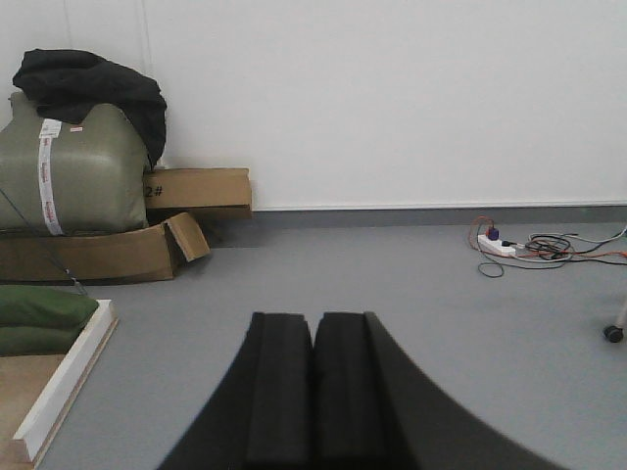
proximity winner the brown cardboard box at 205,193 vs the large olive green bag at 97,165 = large olive green bag
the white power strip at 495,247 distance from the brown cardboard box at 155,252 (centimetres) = 155.3
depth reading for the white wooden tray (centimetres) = 119.6
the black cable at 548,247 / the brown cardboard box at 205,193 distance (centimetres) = 165.6
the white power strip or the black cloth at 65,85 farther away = white power strip
